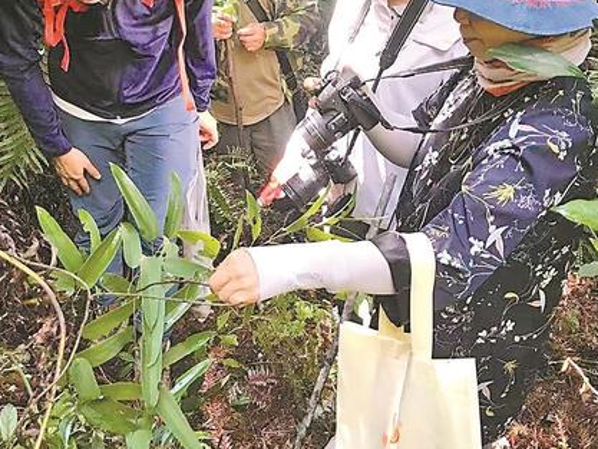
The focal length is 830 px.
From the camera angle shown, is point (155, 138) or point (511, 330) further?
point (155, 138)

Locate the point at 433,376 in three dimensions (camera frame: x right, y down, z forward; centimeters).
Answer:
(21, 24, 132)

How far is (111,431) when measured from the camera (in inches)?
56.5

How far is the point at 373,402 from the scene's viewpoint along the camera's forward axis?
4.69 feet

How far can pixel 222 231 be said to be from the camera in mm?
3425

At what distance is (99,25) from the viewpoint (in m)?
2.17

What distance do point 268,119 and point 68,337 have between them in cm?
192

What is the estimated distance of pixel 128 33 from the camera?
2.21 meters

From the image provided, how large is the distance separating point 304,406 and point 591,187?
4.65 ft

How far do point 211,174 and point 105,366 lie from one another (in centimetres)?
112

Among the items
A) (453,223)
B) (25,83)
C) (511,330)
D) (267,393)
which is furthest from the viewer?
(267,393)

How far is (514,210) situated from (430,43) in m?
0.88

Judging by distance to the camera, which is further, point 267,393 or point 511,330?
point 267,393

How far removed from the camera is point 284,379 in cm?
264

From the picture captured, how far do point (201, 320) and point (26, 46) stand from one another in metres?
1.08

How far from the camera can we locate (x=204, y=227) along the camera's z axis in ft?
8.73

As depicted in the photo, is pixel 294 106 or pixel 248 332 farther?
pixel 294 106

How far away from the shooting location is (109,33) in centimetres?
219

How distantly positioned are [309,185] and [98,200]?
0.76m

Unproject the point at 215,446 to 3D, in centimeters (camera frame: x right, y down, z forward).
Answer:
(-24, 64, 238)

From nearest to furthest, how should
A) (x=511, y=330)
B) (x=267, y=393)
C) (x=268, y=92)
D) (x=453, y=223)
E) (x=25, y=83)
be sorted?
1. (x=453, y=223)
2. (x=511, y=330)
3. (x=25, y=83)
4. (x=267, y=393)
5. (x=268, y=92)

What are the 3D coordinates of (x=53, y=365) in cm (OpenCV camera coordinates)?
(-46, 26, 155)

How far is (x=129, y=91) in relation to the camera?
91.5 inches
